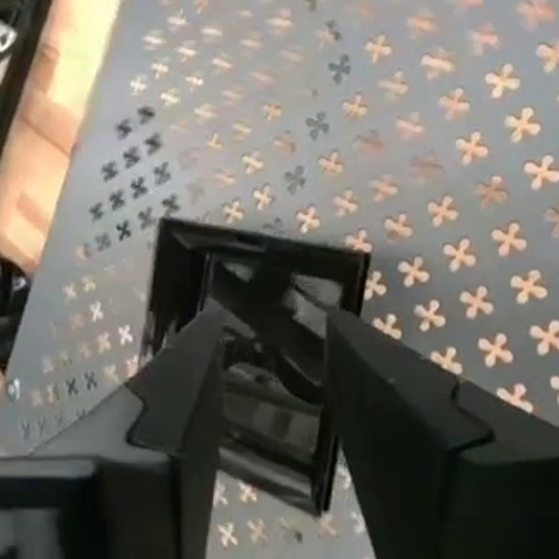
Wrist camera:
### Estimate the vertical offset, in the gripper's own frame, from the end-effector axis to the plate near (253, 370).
0.9 in down

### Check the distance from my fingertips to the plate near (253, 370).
approx 1.3 in

